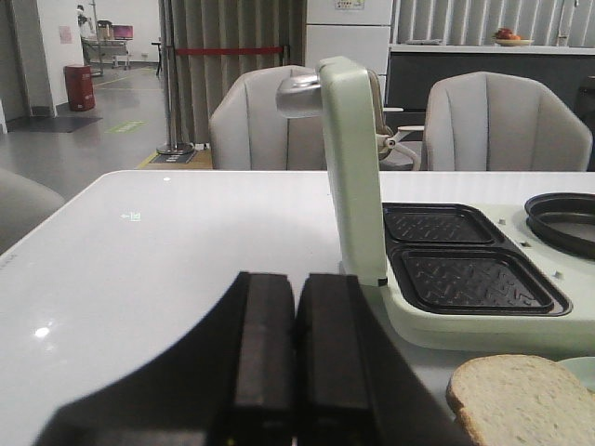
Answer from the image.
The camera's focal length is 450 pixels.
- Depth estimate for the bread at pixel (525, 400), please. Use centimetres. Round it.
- ~30 cm
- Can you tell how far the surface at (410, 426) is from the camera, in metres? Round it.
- ~0.07 m
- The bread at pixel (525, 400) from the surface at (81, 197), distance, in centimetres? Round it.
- ~71 cm
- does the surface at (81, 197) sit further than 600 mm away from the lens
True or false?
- true
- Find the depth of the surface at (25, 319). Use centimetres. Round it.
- ~45 cm
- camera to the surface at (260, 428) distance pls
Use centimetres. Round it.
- ~7 cm
